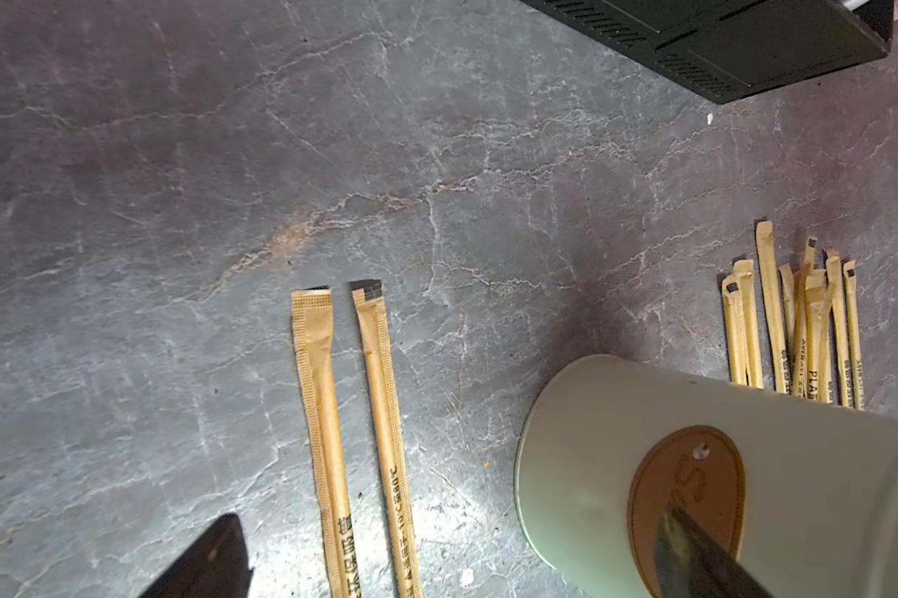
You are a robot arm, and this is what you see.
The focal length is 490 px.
distance left right from fingers to the brown leather-like oval label at <690, 470>?
Right by 8 cm.
